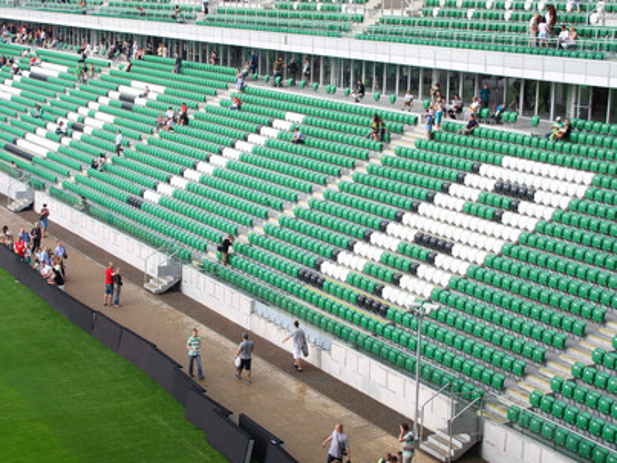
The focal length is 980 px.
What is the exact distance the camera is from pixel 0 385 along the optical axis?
23072mm

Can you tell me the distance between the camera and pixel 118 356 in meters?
25.2

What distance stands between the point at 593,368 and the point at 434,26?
1739cm

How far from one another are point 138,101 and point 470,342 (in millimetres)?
26807

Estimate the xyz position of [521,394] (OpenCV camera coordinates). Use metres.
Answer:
(4.50, 3.46, 21.14)

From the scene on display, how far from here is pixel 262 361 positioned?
2544cm

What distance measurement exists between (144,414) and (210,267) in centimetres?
934

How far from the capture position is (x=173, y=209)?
35.6 metres

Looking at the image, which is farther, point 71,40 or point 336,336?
point 71,40

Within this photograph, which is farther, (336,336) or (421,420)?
(336,336)

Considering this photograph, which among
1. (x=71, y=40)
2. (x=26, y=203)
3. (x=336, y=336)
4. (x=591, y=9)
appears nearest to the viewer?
(x=336, y=336)

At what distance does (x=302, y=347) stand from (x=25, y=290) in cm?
1056

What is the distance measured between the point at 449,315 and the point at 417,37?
13.4 meters

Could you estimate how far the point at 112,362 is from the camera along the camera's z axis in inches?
975

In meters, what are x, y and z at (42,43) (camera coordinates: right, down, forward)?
(-16.88, -11.90, 61.27)

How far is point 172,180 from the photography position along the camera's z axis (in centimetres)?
3752

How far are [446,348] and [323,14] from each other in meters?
20.0

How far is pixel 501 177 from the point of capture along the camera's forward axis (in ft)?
91.6

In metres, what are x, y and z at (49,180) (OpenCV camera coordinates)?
(-11.30, -2.24, 42.27)

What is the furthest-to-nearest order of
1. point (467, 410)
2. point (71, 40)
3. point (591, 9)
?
point (71, 40) > point (591, 9) > point (467, 410)

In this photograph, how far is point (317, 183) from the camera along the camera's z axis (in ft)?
107

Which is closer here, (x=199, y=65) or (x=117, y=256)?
(x=117, y=256)

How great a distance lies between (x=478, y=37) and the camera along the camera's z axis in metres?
31.9
